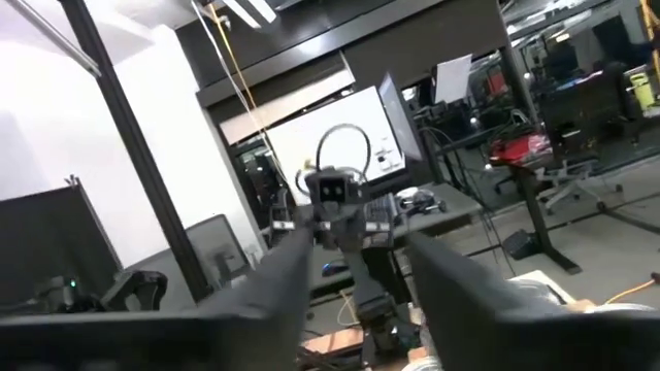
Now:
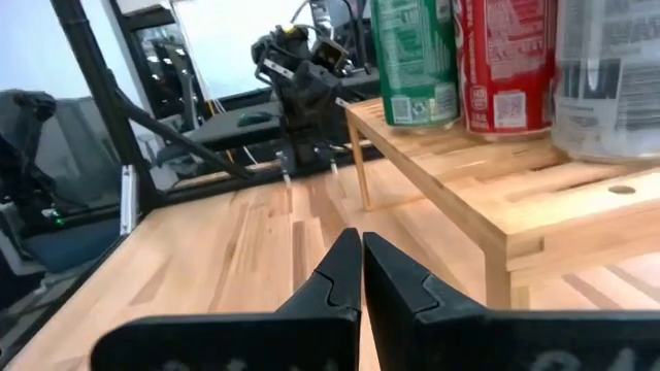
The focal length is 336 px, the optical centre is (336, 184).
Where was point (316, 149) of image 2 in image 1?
[394, 331]
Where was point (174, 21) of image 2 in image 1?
[269, 142]
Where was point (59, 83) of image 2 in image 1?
[185, 212]
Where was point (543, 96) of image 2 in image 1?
out of view
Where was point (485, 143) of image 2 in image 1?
out of view
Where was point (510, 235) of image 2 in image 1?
out of view
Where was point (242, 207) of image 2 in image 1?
out of view
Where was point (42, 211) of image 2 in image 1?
out of view
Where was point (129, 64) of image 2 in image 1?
[236, 183]
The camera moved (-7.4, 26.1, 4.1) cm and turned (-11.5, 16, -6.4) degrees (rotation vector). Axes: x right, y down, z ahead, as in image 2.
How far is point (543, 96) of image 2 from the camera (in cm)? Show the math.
Same point in image 1: out of view, so can't triangulate
Depth ≈ 18.9 cm
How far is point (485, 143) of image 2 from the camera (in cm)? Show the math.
Same point in image 1: out of view, so can't triangulate
Depth ≈ 21.9 cm
